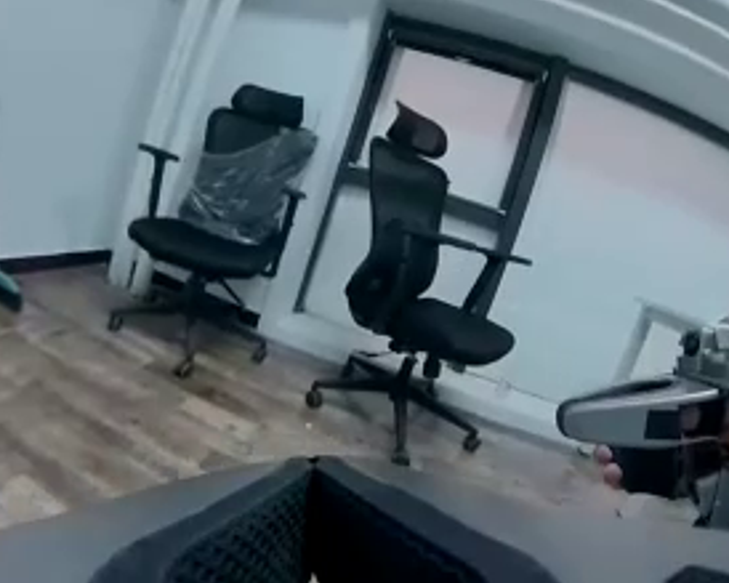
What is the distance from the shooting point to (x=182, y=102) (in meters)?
1.660

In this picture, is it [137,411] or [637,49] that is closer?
[137,411]

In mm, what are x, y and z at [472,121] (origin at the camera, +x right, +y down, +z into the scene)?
(595, -905, 2039)

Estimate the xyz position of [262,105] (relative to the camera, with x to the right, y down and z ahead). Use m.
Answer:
(-0.475, -0.892, 1.746)

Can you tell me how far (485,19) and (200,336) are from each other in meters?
2.073

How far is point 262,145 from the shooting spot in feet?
5.668

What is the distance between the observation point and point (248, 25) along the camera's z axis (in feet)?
5.799

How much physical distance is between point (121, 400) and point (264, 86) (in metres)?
1.580

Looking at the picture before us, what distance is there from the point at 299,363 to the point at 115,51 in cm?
180.6

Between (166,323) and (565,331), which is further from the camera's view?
(565,331)

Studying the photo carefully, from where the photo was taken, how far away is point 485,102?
79.20 inches

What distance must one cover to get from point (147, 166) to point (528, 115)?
1.983m

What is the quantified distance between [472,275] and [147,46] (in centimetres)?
218.8

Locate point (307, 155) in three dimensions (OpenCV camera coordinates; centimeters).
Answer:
(-25.7, -63.1, 177.7)

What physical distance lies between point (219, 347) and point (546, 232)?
1.760 meters

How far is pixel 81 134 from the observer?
157.8 centimetres

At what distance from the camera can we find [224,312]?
193.9 centimetres

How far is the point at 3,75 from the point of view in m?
1.059

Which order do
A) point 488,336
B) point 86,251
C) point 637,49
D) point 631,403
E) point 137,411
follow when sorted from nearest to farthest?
1. point 631,403
2. point 137,411
3. point 488,336
4. point 637,49
5. point 86,251

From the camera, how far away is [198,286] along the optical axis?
1540 mm

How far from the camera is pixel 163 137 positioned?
1.694 m

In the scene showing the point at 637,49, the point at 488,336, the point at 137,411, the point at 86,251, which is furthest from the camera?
the point at 86,251

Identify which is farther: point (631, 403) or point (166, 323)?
point (166, 323)
